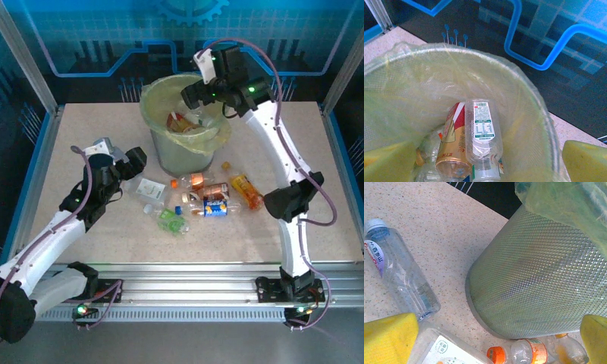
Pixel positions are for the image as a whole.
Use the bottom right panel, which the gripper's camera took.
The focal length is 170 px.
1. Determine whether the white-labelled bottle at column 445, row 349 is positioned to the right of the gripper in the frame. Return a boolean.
False
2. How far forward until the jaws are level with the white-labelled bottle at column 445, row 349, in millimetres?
About 78 millimetres.
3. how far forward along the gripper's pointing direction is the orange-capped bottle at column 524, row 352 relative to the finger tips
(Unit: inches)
About 4.7 inches.
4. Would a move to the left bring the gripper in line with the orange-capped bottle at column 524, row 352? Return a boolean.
False
